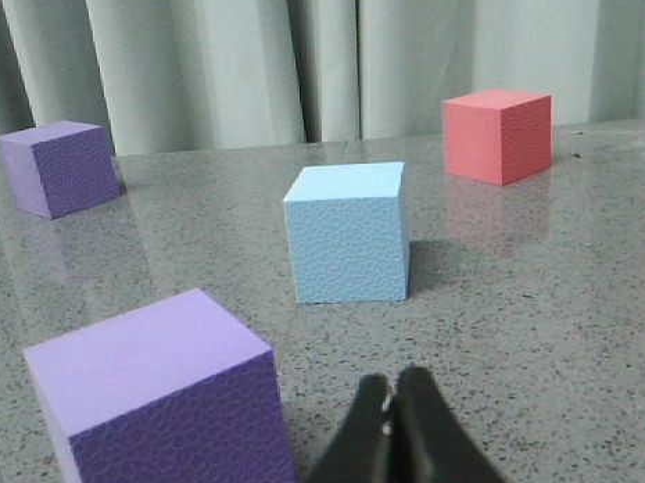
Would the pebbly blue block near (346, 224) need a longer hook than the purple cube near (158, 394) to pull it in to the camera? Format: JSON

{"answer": "yes"}

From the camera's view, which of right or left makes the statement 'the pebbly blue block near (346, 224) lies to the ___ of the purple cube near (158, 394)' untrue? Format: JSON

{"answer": "left"}

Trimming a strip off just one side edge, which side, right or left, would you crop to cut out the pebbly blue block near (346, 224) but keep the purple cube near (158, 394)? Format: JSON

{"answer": "right"}

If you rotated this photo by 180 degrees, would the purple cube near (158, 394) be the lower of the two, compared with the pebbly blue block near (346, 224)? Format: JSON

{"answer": "no"}

